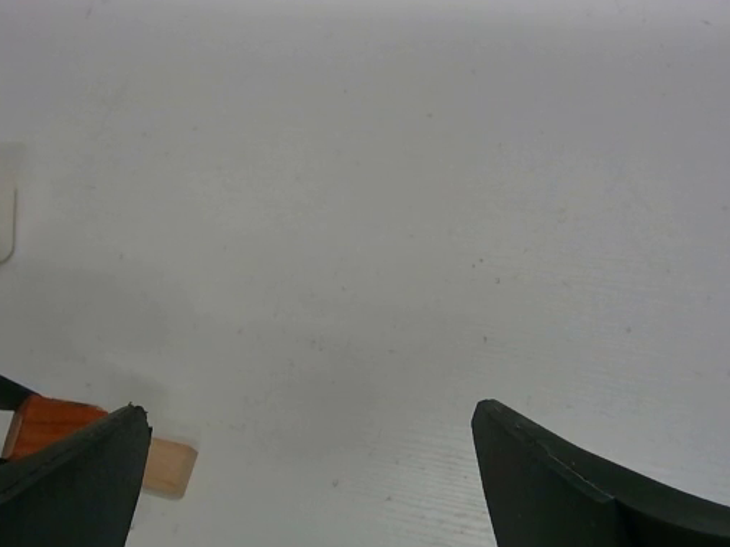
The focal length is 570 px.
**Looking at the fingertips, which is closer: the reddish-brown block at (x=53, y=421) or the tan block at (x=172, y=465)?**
reddish-brown block

